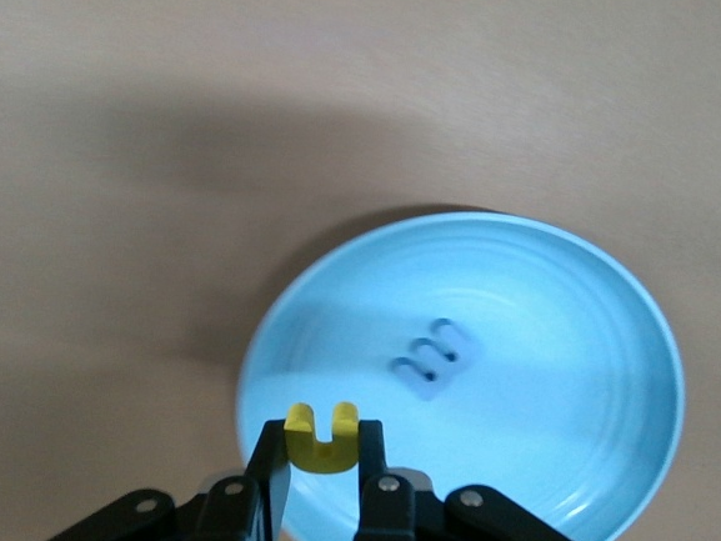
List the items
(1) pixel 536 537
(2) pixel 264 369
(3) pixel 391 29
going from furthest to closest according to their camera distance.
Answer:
(2) pixel 264 369 → (3) pixel 391 29 → (1) pixel 536 537

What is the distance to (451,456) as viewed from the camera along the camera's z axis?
0.793 ft

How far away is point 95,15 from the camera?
19.4cm

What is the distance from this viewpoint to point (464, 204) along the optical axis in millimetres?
212

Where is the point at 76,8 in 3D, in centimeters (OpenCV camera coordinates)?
(-11.5, -10.7, 19.3)

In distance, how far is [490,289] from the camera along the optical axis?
0.217 metres

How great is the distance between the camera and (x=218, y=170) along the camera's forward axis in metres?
0.210

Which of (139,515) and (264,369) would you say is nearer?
(139,515)

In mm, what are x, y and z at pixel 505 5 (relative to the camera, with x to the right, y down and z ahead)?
(57, -105, 190)

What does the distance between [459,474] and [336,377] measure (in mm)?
81

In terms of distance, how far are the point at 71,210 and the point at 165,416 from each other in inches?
4.37

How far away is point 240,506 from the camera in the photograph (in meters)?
0.109

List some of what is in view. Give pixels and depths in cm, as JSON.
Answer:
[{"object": "small yellow letter", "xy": [323, 456], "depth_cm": 14.8}, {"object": "blue letter", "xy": [430, 357], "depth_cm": 22.3}]

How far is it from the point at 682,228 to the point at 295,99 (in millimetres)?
178

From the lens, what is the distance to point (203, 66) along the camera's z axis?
199 mm

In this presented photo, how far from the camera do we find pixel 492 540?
3.78 inches

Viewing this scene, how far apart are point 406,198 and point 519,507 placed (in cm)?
13.6

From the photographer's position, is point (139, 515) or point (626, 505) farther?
point (626, 505)
